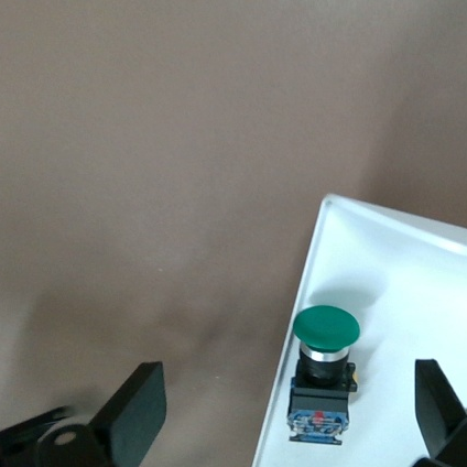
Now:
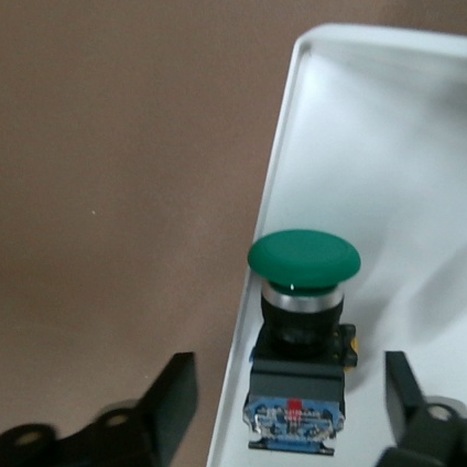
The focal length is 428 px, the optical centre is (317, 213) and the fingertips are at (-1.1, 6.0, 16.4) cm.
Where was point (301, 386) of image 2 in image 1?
[323, 403]
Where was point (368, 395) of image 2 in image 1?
[362, 406]
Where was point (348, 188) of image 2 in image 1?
[353, 279]
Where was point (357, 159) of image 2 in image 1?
[358, 261]
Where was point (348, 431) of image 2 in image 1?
[350, 429]
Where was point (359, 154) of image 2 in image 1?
[360, 258]
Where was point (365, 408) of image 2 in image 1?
[360, 414]
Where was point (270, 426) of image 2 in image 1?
[303, 427]
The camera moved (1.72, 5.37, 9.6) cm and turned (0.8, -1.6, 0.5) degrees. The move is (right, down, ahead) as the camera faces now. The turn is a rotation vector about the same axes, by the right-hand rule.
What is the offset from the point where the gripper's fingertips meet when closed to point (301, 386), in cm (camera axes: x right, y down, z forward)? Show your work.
In image 1: (323, 403)
Lens distortion: small
With the camera's turn undone = (323, 403) rotated by (-0.8, 1.6, -0.5) degrees = (337, 410)
Disparity in x = 337 - 301 = 36 px
Pixels from centre = 337 - 317 = 20 px
Depth = (focal length * move right - pixels from centre * move ahead) / disparity = (428 * 1.72 - 20 * 9.6) / 36 = (736.16 - 192) / 36 = 544.16 / 36 = 15.1 cm
Right of the camera = (x - centre x) * depth / focal length = (301 - 317) * 15.1 / 428 = -0.6 cm
Down from the camera = (y - centre y) * depth / focal length = (386 - 213) * 15.1 / 428 = 6.1 cm
Offset = (right, down, depth) - fingertips = (-0.6, 6.1, 15.1) - (-1.1, 6.0, 16.4) = (0.5, 0.1, -1.3) cm
Between the fingers? yes
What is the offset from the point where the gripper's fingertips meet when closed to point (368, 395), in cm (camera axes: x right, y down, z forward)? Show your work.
In image 1: (362, 406)
Lens distortion: small, but the point shifts too little to triangulate reliably
Depth ≈ 18.8 cm
Right of the camera = (x - centre x) * depth / focal length = (368 - 317) * 18.8 / 428 = 2.2 cm
Down from the camera = (y - centre y) * depth / focal length = (395 - 213) * 18.8 / 428 = 8.0 cm
Offset = (right, down, depth) - fingertips = (2.2, 8.0, 18.8) - (-1.1, 6.0, 16.4) = (3.3, 2.0, 2.4) cm
Between the fingers? no
